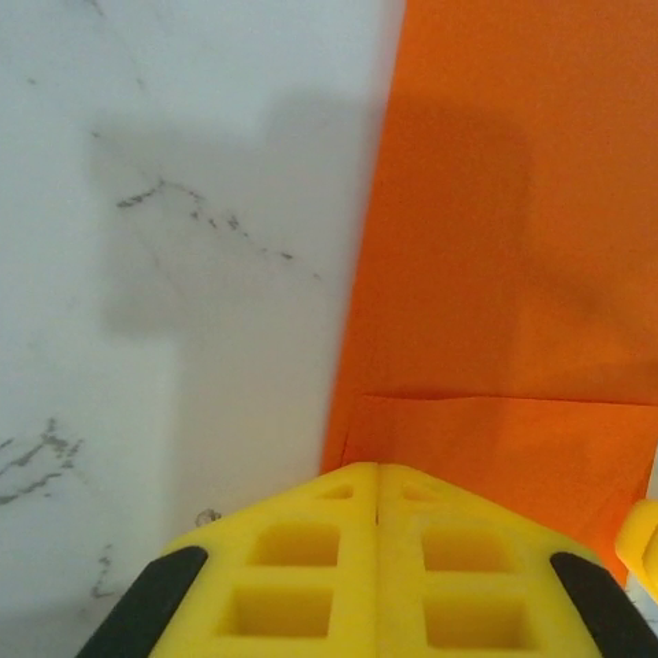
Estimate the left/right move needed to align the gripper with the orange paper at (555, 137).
Lining my fingers up with the orange paper at (555, 137) takes a sideways move of 33 millimeters to the right.

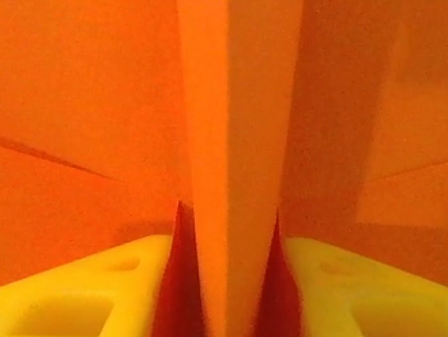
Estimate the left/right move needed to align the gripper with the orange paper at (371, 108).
Lining my fingers up with the orange paper at (371, 108) takes a sideways move of 24 millimeters to the right.

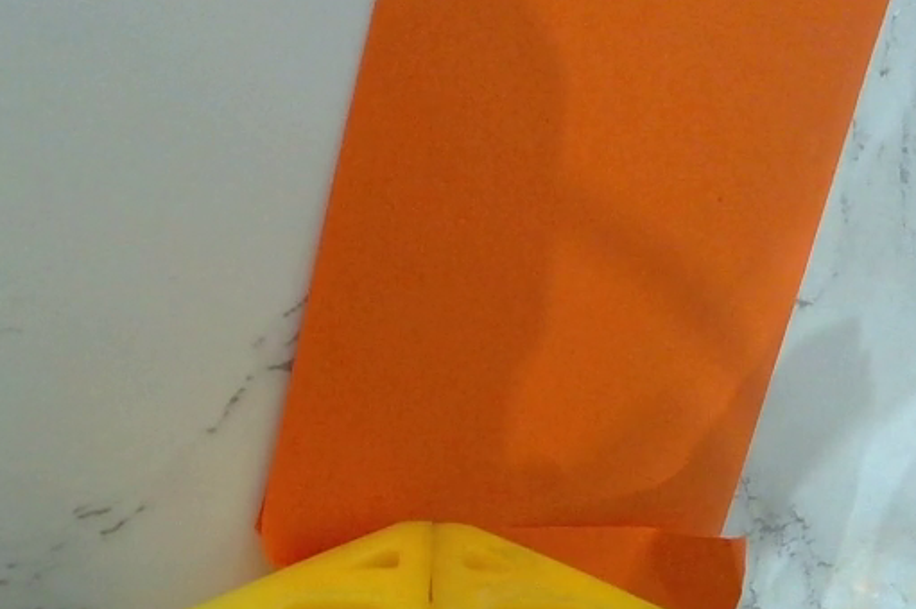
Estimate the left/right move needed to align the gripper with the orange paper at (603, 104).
Lining my fingers up with the orange paper at (603, 104) takes a sideways move of 22 millimeters to the right.

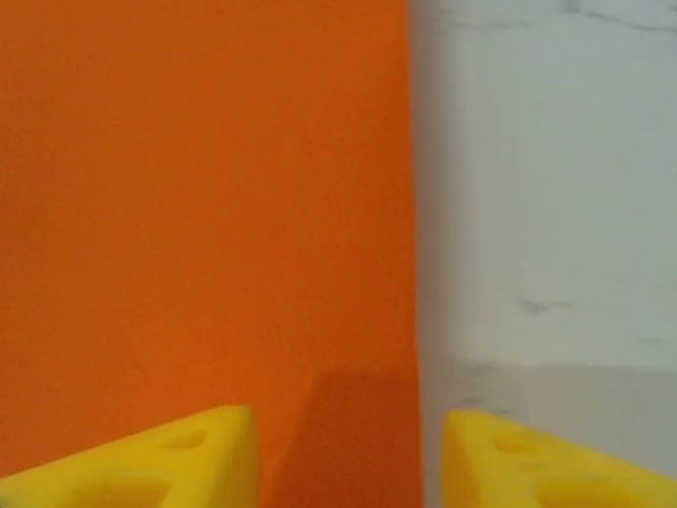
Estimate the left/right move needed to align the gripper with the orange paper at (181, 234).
Lining my fingers up with the orange paper takes a sideways move of 33 millimeters to the left.

